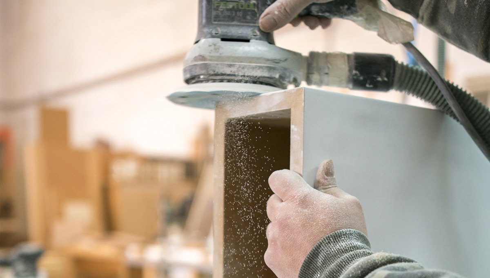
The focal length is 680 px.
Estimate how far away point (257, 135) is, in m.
0.851
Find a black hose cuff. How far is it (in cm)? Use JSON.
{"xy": [372, 71], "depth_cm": 85.4}
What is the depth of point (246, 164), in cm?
84.6
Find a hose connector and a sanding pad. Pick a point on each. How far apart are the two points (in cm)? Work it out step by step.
Hose connector: pixel (351, 71), depth ≈ 85.1 cm
Sanding pad: pixel (216, 93), depth ≈ 81.4 cm
Difference in the image plane ≈ 17.0 cm
Depth difference = 85.1 − 81.4 = 3.7 cm
Distance = √(difference in the image plane² + depth difference²) = √(17.0² + 3.7²) = 17.4 cm
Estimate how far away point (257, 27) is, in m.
0.828
